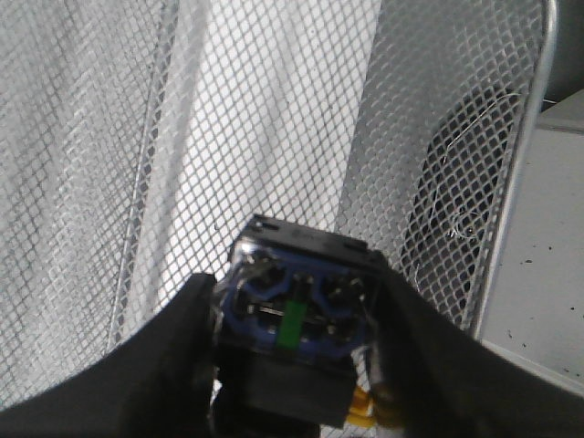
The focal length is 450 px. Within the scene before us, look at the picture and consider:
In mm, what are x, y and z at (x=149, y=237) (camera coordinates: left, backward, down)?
(77, -242, 21)

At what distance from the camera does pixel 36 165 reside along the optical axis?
23.2cm

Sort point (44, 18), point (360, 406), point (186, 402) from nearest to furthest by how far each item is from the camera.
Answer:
point (186, 402)
point (360, 406)
point (44, 18)

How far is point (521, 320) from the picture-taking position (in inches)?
26.65

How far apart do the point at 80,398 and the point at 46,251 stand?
0.203 metres

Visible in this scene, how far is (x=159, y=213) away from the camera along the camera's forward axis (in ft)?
0.789

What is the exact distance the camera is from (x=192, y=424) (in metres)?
0.092

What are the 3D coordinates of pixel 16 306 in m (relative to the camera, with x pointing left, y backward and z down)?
(0.149, -0.244, 0.058)

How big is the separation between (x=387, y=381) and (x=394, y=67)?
177 millimetres

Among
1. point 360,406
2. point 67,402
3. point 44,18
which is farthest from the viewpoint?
point 44,18

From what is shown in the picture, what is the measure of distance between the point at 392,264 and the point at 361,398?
0.134 meters

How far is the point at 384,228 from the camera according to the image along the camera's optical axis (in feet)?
0.783

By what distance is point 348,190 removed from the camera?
24.0 centimetres

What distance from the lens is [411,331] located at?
85mm

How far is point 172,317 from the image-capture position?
0.302 ft

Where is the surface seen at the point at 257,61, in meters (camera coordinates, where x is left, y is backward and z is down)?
(0.018, -0.232, -0.071)

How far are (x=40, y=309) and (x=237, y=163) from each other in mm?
132

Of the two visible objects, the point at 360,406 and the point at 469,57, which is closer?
the point at 360,406

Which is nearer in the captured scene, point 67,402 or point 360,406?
point 67,402

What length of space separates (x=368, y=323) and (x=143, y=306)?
0.571ft

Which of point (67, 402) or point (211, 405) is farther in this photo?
point (211, 405)

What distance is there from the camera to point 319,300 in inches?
4.02

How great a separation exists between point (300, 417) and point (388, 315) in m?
0.030
